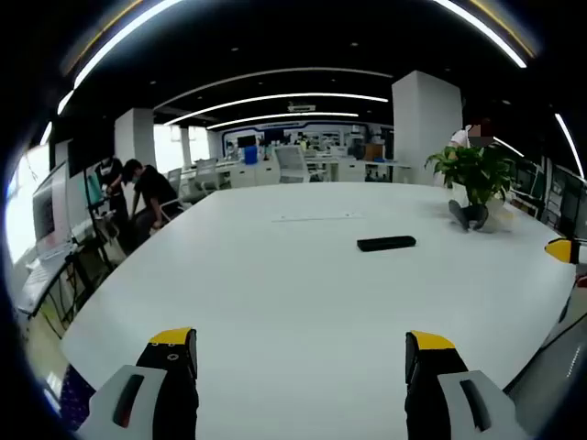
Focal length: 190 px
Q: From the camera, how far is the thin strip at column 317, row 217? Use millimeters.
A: I'd estimate 601 mm.
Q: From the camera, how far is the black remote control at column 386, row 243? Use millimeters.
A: I'd estimate 414 mm.
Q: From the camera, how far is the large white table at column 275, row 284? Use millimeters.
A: I'd estimate 325 mm.
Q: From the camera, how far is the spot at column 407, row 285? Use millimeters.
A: I'd estimate 296 mm.
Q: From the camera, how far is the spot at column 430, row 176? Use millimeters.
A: I'd estimate 2202 mm.
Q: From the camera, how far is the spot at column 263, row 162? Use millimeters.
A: I'd estimate 3031 mm.
